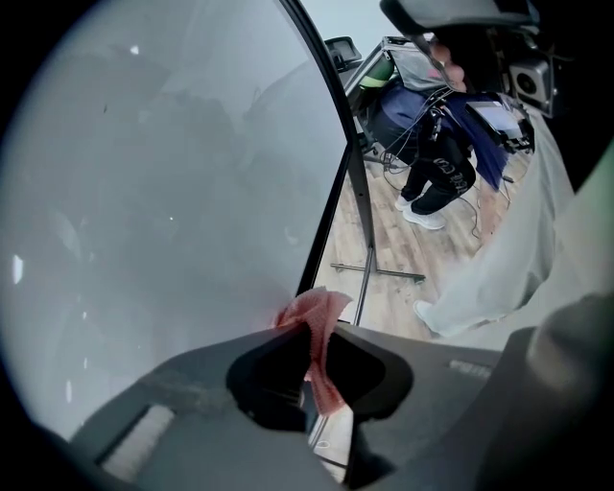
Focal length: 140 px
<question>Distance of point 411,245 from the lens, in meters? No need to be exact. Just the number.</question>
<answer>0.95</answer>
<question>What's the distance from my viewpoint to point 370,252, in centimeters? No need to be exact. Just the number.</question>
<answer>65</answer>
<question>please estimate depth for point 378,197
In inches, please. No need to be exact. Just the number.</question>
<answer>50</answer>
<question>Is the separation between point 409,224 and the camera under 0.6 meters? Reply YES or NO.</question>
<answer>NO</answer>
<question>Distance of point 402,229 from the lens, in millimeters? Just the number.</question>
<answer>1034</answer>
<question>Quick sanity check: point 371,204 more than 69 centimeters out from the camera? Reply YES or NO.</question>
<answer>YES</answer>
